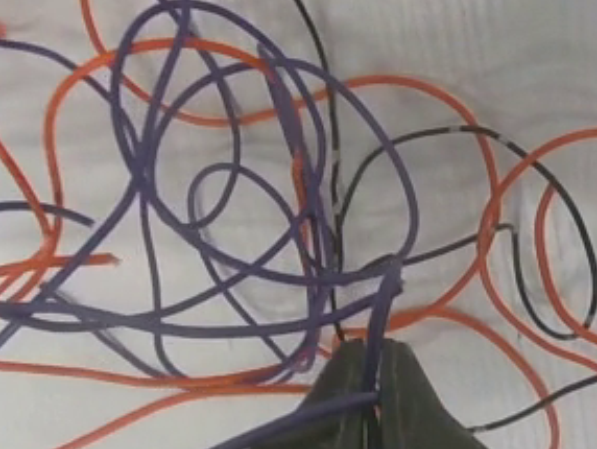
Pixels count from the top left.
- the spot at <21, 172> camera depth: 0.247 m.
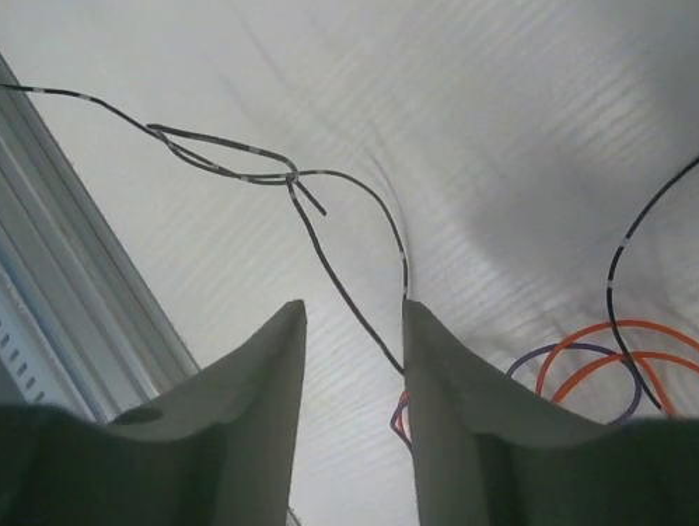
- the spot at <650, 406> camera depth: 0.188 m.
